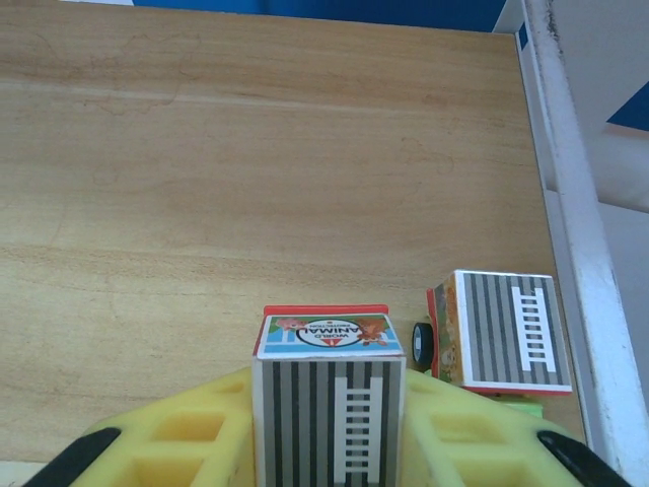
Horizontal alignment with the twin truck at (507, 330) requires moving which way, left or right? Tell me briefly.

The twin truck at (507, 330)? right.

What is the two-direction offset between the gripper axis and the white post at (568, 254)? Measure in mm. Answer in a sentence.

Adjust 75 mm to the right and 14 mm up.

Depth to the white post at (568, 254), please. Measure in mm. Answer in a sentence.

The white post at (568, 254) sits about 124 mm away.

